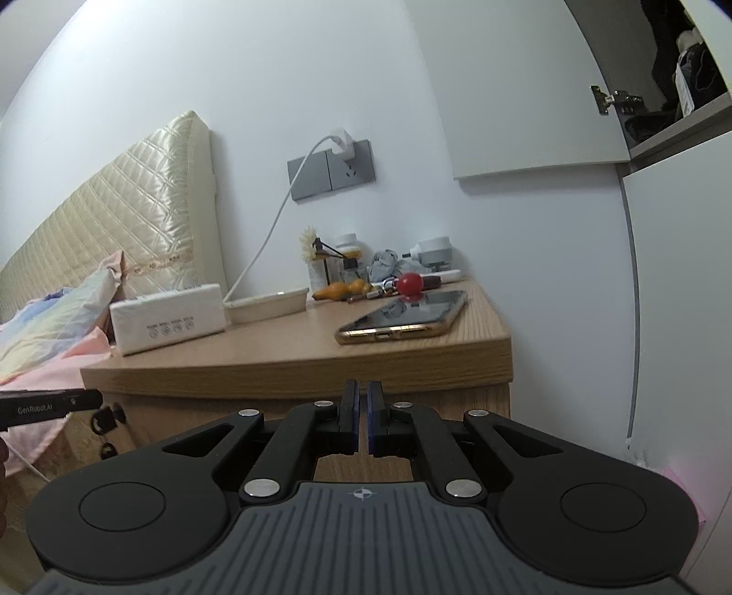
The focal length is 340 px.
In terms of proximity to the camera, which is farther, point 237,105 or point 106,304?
point 237,105

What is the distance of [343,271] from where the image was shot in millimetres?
562

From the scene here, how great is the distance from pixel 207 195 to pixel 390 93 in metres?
0.441

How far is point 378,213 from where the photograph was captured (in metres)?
0.625

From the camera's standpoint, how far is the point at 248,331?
35.1 cm

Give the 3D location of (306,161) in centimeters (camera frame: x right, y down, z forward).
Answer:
(-11.1, -29.1, 64.2)

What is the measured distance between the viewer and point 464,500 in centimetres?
5.3

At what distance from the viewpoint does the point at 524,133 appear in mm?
503

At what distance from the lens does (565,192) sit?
0.521 m

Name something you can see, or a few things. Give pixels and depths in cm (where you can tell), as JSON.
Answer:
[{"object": "white cable", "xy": [275, 220]}, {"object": "phone", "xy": [405, 316]}, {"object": "white cabinet", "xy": [677, 321]}, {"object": "shallow bowl", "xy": [268, 305], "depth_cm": 44.4}, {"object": "red ball", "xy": [408, 283], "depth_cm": 42.0}]

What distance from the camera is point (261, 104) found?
64.9cm

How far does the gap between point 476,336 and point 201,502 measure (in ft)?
0.511

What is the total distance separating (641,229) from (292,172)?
2.235 ft

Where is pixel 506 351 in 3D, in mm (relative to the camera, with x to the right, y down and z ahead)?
(74, 23, 163)

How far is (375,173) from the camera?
61.3 cm

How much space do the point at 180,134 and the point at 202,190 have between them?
0.496 feet

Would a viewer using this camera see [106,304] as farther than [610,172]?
Yes

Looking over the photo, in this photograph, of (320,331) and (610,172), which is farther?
(610,172)
